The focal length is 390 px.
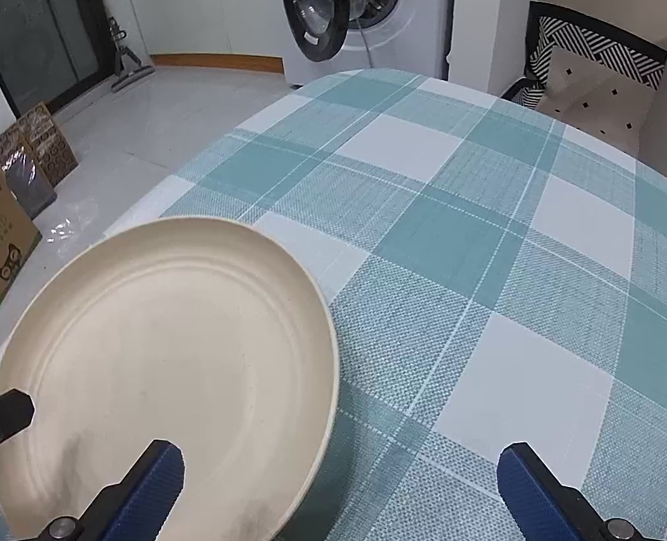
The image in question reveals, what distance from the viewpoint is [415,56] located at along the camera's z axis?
104.7cm

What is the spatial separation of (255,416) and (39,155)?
1.52 meters

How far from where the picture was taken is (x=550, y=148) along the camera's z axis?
0.958 feet

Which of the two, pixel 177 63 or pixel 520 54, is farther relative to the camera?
pixel 177 63

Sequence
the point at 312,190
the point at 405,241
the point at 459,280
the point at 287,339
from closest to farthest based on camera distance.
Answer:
the point at 287,339 < the point at 459,280 < the point at 405,241 < the point at 312,190

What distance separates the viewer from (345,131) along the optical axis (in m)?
0.31

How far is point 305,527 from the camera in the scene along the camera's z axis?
0.428 feet

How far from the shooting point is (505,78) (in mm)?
1111

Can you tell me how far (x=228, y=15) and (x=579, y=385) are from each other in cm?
186.1

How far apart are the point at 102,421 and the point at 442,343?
0.584ft

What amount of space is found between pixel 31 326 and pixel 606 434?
1.056 feet

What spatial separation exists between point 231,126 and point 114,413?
129.1 centimetres

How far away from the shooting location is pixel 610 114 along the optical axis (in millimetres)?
1170

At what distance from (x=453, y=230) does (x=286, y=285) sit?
0.11 m

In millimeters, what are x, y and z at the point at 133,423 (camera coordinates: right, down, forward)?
(-100, 71, 163)

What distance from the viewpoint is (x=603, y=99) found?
3.793 ft

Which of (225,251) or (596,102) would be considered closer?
(225,251)

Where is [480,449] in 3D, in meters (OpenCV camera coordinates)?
(0.064, 0.075, 0.146)

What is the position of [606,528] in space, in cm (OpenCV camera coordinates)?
(5.9, 5.1, 5.3)

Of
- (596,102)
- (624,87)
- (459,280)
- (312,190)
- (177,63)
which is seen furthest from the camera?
(177,63)

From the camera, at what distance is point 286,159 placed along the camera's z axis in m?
0.29

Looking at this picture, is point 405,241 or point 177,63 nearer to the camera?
point 405,241

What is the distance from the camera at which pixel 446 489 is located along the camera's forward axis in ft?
0.45
